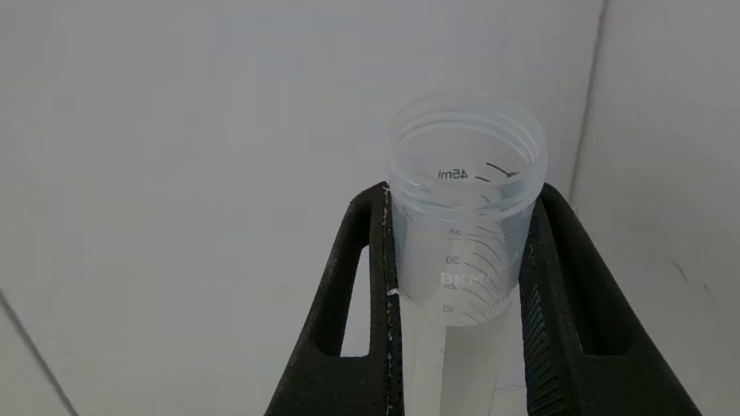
[request] I want to know how far pixel (x=333, y=195) is from the camera.
[reply] 35.2 cm
[request] I want to know how far pixel (x=227, y=361) is from the camera.
[reply] 40.3 cm
[request] I want to know how far pixel (x=724, y=398) is from the camera.
[reply] 28.4 cm
